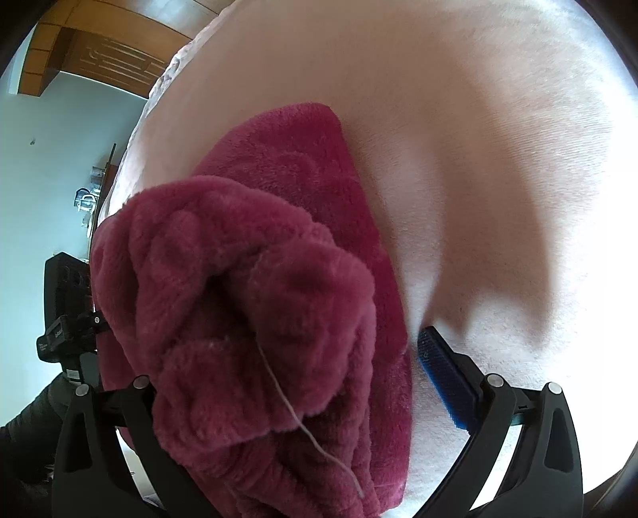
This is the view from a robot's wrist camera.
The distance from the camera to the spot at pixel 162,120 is 36.1 centimeters.
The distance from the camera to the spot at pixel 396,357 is 10.6 centimeters.
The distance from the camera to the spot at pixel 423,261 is 10.3 centimeters.
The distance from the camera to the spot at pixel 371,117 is 11.8 centimeters.
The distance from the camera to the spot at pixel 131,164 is 45.9 centimeters.
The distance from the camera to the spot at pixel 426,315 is 10.2 centimeters.
